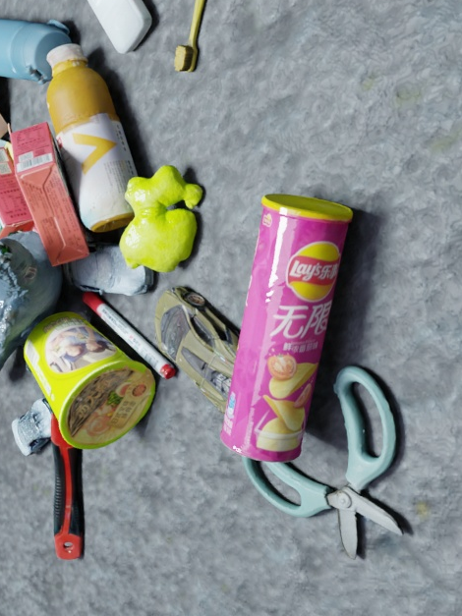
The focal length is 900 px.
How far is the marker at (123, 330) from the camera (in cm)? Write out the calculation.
Edge pixels: (84, 292), (174, 376)
True size across the view ≈ 13.0 cm
Apparent size = sqrt((174 - 84)^2 + (376 - 292)^2) = 123 px
Depth = focal length * true size / apparent size = 900 * 13.0 / 123 = 95.1 cm
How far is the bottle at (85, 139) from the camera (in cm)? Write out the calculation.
Edge pixels: (61, 45), (118, 229)
True size across the view ≈ 19.4 cm
Apparent size = sqrt((118 - 61)^2 + (229 - 45)^2) = 193 px
Depth = focal length * true size / apparent size = 900 * 19.4 / 193 = 90.5 cm
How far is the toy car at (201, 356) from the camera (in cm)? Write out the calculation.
Edge pixels: (168, 289), (223, 411)
True size across the view ≈ 12.6 cm
Apparent size = sqrt((223 - 168)^2 + (411 - 289)^2) = 134 px
Depth = focal length * true size / apparent size = 900 * 12.6 / 134 = 84.6 cm
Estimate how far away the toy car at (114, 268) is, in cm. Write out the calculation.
Edge pixels: (64, 267), (154, 273)
True size across the view ≈ 9.5 cm
Apparent size = sqrt((154 - 64)^2 + (273 - 267)^2) = 90 px
Depth = focal length * true size / apparent size = 900 * 9.5 / 90 = 95.0 cm
